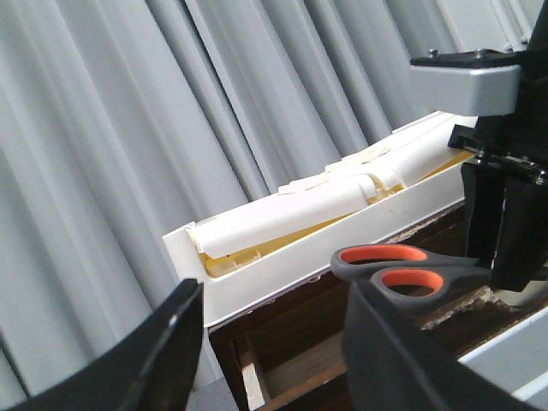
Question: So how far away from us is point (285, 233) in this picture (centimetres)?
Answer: 31.4 centimetres

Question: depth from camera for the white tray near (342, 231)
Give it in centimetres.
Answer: 31.6 centimetres

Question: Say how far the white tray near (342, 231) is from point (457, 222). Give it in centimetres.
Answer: 8.8 centimetres

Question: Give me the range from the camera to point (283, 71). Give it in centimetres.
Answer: 85.0 centimetres

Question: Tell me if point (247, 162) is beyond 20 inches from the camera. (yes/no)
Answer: Yes

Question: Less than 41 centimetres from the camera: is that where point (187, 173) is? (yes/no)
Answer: No

